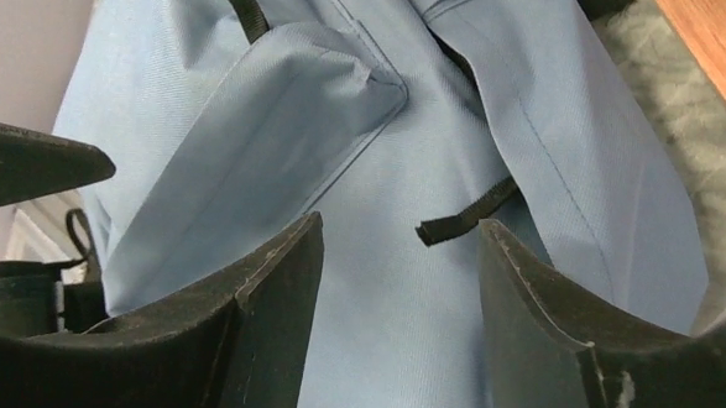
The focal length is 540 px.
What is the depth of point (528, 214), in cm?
20.0
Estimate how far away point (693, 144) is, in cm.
23.8
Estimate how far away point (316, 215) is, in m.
0.15
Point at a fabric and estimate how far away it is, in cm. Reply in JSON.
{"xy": [405, 336], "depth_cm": 21.1}
